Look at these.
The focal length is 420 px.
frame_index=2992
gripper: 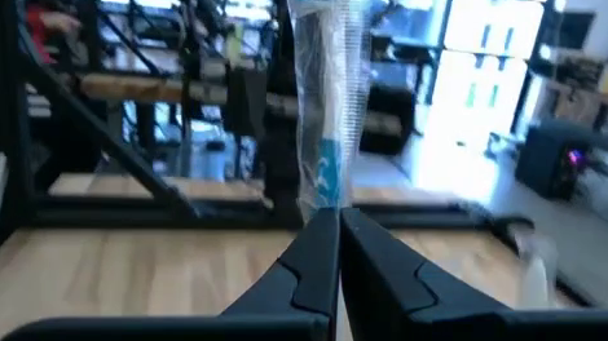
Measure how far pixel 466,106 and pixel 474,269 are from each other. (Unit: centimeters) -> 464
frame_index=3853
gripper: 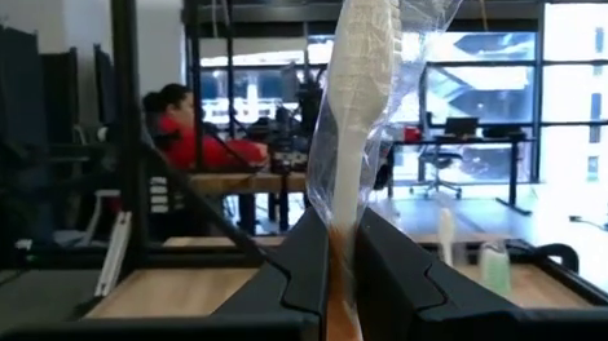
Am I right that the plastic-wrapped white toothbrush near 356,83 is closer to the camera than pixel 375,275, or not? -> nope
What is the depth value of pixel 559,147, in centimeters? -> 466
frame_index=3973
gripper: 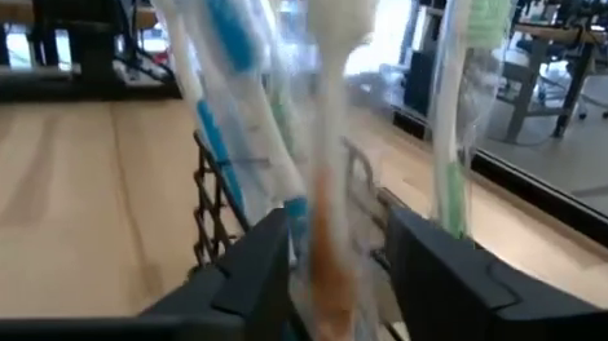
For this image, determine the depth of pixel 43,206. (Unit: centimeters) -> 32
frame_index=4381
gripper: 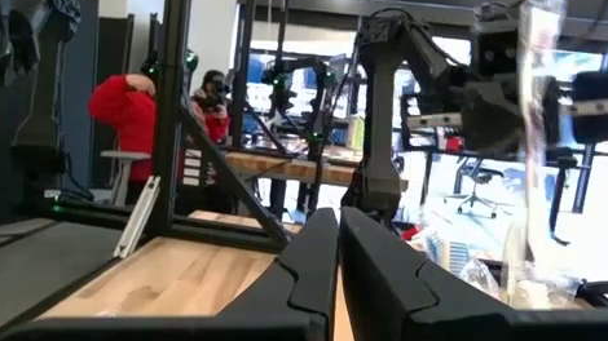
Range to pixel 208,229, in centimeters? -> 78
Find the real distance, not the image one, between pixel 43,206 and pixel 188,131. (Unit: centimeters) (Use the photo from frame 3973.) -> 19
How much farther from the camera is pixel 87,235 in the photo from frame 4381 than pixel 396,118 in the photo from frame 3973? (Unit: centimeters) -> 14
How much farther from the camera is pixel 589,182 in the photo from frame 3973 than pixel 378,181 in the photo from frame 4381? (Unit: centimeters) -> 192
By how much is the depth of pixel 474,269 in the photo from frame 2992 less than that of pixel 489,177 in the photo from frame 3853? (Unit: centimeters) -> 393
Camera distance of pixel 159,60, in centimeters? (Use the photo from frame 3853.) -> 363
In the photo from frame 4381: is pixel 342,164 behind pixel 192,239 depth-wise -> yep
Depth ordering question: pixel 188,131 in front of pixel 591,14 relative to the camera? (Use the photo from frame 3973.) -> yep
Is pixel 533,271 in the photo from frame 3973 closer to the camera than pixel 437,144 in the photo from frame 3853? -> yep
